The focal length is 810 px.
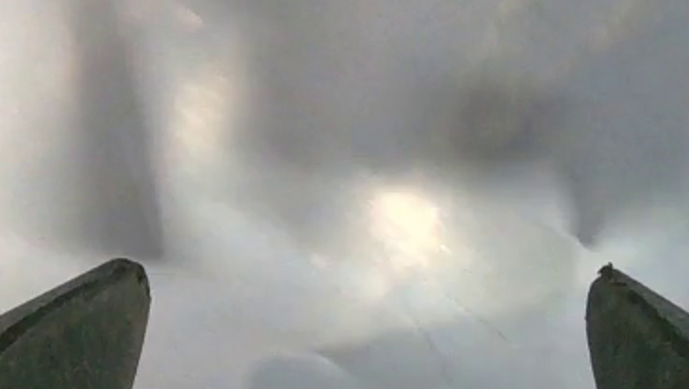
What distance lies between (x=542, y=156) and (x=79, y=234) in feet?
0.304

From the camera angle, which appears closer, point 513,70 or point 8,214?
point 513,70

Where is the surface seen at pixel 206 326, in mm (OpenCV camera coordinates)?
(-29, 28, 174)

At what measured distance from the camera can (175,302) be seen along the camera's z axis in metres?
0.171

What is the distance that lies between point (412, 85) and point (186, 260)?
0.059 meters

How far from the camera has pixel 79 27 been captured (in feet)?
0.485

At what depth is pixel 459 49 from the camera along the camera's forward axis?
5.67 inches

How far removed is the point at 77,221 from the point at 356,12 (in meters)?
0.073

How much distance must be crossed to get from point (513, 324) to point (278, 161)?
6.1cm

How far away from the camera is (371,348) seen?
174 millimetres

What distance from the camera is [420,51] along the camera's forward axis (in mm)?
145

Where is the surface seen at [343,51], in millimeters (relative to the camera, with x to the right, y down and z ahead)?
(0, -26, 146)

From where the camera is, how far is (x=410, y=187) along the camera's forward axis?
0.518 ft

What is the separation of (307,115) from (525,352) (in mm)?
70

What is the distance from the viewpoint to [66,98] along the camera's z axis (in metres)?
0.156

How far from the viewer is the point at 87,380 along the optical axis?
124mm

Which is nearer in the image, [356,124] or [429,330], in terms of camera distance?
[356,124]

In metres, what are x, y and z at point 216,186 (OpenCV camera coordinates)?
(-0.025, -0.002, 0.159)

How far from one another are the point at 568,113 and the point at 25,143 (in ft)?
0.342

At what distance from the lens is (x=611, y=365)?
0.129 meters

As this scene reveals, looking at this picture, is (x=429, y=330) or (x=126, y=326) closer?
(x=126, y=326)
